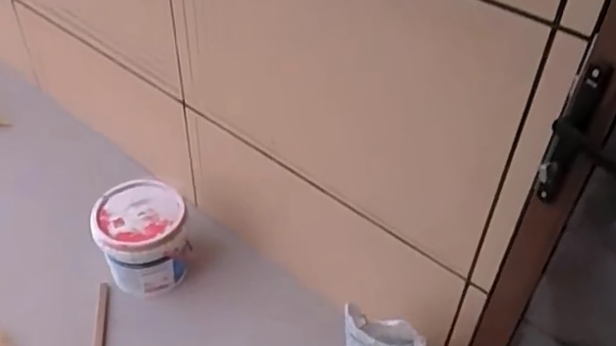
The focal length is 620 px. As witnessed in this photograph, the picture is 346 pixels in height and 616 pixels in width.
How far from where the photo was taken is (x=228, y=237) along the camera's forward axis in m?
1.876

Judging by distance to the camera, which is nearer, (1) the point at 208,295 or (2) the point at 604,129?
(2) the point at 604,129

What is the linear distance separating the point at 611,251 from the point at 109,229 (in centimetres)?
162.4

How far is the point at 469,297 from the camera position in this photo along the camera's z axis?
138.8cm

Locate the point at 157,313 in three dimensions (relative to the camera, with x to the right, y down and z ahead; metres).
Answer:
(-0.452, 0.420, 1.855)

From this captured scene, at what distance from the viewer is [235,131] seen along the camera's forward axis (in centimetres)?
177.6

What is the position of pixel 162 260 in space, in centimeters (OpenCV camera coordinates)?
(-40.8, 24.7, 173.4)

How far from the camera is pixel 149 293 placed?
72.04 inches

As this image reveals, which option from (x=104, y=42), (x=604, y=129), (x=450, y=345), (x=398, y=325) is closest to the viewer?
(x=604, y=129)

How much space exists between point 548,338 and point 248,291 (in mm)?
839

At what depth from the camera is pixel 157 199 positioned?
1710 millimetres

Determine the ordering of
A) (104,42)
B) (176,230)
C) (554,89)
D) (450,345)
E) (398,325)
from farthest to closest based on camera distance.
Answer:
(104,42), (176,230), (450,345), (398,325), (554,89)

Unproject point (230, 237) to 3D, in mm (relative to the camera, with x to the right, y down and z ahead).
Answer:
(-236, 196, 1878)

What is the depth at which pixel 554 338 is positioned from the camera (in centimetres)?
144.7

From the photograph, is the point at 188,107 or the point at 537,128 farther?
the point at 188,107

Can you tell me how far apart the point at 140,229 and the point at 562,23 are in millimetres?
1181

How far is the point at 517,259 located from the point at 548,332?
44.8 cm

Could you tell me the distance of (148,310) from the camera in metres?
1.853

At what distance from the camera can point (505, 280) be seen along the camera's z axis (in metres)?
1.154

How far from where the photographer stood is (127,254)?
64.20 inches

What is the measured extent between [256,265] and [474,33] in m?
0.968

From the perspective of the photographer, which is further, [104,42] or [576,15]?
[104,42]

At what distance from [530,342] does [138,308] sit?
1097 millimetres
